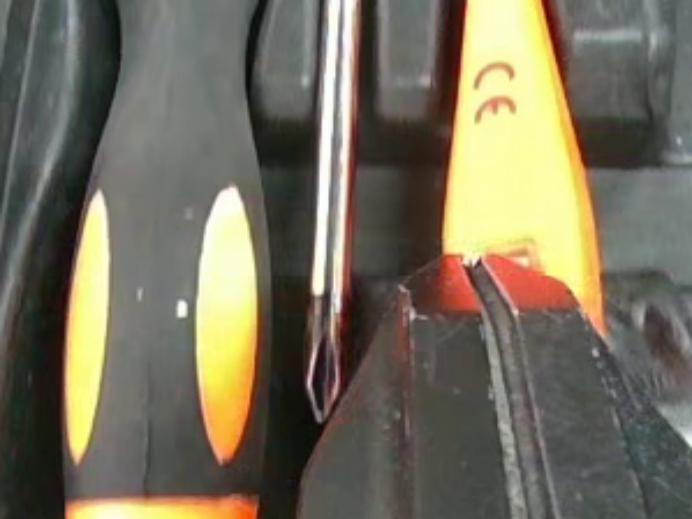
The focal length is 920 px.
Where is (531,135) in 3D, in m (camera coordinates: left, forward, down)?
(-0.021, 0.104, -0.014)

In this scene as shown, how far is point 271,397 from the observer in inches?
4.48

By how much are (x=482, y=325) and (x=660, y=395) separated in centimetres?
3.0

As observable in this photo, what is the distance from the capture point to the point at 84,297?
105mm

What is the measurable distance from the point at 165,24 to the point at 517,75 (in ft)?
0.144

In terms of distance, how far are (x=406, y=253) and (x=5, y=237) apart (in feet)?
0.163

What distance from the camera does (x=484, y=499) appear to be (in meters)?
0.060

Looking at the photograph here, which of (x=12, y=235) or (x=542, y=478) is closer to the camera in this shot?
(x=542, y=478)

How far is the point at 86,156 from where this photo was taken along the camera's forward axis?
0.114 m

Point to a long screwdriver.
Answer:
(165, 353)

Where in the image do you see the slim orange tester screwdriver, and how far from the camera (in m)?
(510, 98), 0.107 m

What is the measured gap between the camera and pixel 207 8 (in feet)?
0.381

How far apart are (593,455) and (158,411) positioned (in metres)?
0.050

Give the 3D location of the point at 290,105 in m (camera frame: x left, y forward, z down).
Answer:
(0.007, 0.119, -0.020)

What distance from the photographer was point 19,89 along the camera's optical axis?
0.368 feet

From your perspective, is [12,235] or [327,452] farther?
[12,235]

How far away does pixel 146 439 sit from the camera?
0.317ft

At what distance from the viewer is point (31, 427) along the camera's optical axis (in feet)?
0.342

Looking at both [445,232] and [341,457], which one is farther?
[445,232]
